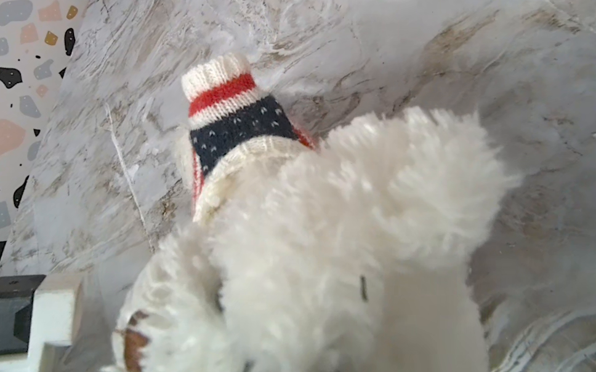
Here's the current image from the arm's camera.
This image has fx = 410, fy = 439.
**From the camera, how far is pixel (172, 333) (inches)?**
3.8 in

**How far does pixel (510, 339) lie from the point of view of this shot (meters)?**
0.250 m

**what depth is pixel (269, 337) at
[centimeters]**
7.7 cm

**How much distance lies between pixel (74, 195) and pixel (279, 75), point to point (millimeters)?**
326 mm

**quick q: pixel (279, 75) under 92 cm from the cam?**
yes

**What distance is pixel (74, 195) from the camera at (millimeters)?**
537 mm

